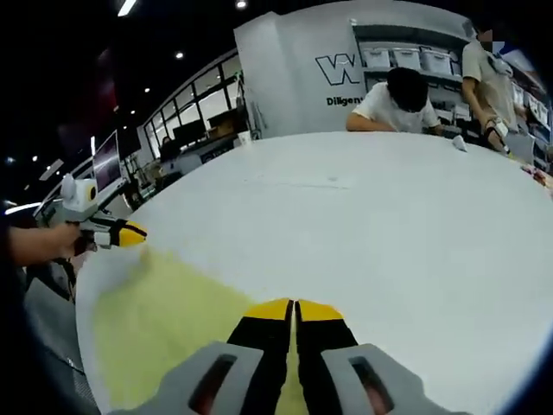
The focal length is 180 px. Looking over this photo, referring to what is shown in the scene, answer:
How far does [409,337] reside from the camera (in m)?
0.089

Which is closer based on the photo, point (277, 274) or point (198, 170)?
point (277, 274)

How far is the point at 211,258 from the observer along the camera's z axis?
19.0cm

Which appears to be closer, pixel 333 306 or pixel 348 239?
pixel 333 306

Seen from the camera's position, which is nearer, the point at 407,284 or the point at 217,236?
the point at 407,284

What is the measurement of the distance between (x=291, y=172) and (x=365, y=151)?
18.5 centimetres

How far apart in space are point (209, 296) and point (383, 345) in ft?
0.505

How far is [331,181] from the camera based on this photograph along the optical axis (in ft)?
0.921

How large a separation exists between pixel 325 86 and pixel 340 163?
1842 millimetres

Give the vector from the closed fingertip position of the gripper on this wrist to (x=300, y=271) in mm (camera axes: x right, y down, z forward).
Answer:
(2, -5, 31)

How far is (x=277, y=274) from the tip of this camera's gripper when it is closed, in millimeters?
38

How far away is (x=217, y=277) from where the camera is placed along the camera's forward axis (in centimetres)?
16.8

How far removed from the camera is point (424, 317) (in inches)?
3.76

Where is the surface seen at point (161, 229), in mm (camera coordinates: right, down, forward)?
(-213, 25, 260)

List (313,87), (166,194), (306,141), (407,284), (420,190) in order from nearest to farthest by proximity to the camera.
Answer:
(407,284) → (420,190) → (166,194) → (306,141) → (313,87)

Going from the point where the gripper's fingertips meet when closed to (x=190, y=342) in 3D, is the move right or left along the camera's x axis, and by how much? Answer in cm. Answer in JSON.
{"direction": "left", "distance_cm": 9.2}

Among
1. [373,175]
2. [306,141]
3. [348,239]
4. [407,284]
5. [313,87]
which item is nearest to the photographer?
[407,284]

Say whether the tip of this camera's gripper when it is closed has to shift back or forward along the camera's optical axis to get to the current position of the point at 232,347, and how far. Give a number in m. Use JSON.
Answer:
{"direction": "back", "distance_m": 0.073}

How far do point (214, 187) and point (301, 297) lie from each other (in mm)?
285

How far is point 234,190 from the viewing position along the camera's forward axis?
31.3 centimetres

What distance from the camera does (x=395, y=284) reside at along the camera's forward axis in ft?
0.419

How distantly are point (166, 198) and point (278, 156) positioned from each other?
28.9cm

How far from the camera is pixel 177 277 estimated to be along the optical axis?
17.3 centimetres

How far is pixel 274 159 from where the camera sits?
402 mm

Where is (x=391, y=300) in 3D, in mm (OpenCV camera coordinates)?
(86, 69, 118)

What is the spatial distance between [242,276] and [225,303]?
0.032m

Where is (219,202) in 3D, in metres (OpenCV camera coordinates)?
(-0.111, -0.020, 0.289)
